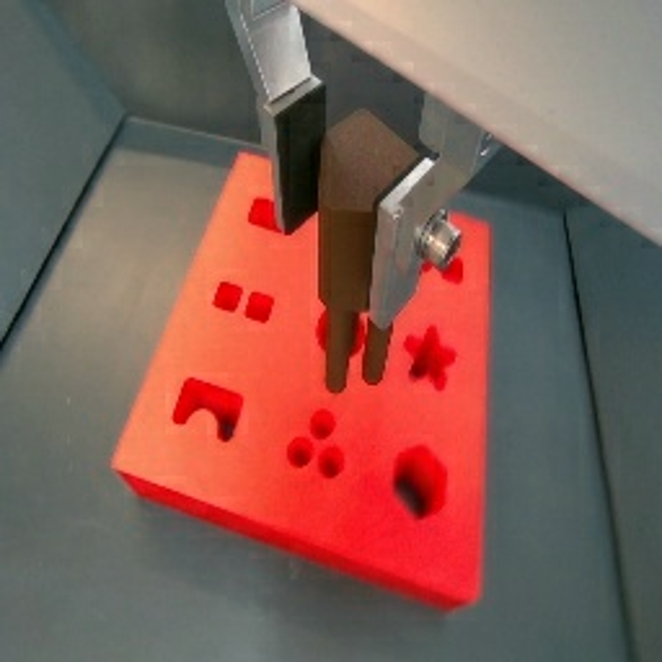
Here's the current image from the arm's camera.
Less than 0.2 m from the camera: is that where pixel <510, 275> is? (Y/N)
N

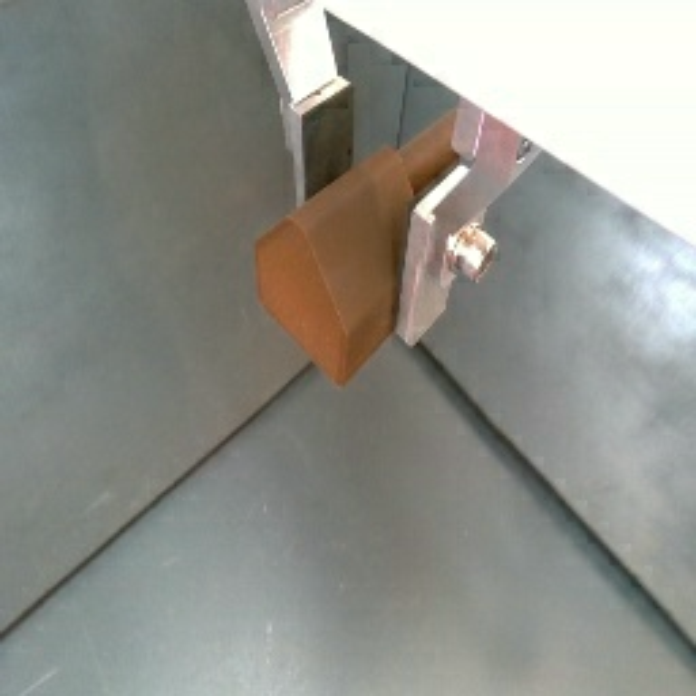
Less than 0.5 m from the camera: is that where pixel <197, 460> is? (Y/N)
Y

